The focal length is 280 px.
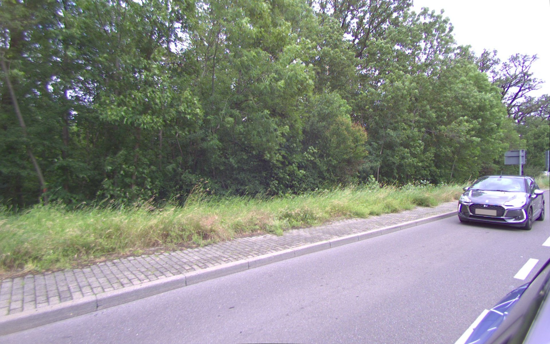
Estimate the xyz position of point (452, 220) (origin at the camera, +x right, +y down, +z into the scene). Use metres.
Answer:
(5.77, 1.57, 9.07)

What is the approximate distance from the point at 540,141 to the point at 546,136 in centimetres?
110

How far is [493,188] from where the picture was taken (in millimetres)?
8550

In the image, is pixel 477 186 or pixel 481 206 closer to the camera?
pixel 481 206

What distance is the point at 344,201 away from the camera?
8600mm

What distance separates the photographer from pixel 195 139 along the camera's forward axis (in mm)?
11418

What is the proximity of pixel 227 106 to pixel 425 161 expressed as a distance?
622 inches

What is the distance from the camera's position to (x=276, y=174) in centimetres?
1394

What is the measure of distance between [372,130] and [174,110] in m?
16.8

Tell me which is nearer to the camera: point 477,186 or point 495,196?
point 495,196

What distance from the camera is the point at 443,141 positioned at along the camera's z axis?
23.6 meters

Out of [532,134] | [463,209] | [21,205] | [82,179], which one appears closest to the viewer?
[463,209]

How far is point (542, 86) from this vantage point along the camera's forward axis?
44930 mm

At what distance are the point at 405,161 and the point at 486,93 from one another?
11.3 m

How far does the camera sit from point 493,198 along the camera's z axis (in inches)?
312

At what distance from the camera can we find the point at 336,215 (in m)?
8.36

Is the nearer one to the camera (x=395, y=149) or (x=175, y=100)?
(x=175, y=100)

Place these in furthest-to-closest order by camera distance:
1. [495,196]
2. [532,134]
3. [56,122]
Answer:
[532,134], [56,122], [495,196]

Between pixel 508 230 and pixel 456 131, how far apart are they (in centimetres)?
1629

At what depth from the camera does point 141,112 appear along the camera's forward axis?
969 cm

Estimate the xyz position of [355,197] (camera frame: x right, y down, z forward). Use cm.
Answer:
(287, 95, 971)

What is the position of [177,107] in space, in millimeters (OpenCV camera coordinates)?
(-3188, -1997, 9647)

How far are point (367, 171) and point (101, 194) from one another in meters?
15.8
